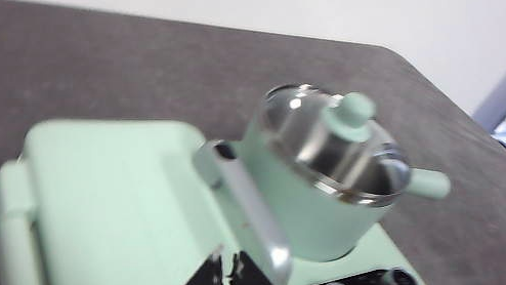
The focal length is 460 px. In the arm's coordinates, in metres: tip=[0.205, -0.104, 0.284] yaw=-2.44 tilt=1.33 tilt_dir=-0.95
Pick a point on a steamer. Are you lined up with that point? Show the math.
Steamer: at (311, 207)
Spot straight below the gripper: below the image
Offset right in the image: about 0.116 m
Offset up in the image: about 0.210 m
Image right, in the arm's axes = (cos(yaw), sin(yaw)) = (cos(-2.44), sin(-2.44)) = (-0.764, -0.645)
Image up, in the arm's axes = (-sin(yaw), cos(yaw)) = (0.645, -0.764)
Move = offset right * image right + offset up * image up = 0.116 * (-0.764, -0.645) + 0.210 * (0.645, -0.764) = (0.047, -0.235) m
Goal = tip + move = (0.205, -0.104) + (0.047, -0.235) = (0.252, -0.339) m
Distance to move = sqrt(0.047^2 + (-0.235)^2) = 0.240 m
Lined up (within 0.02 m)? 0.240 >= 0.02, so no
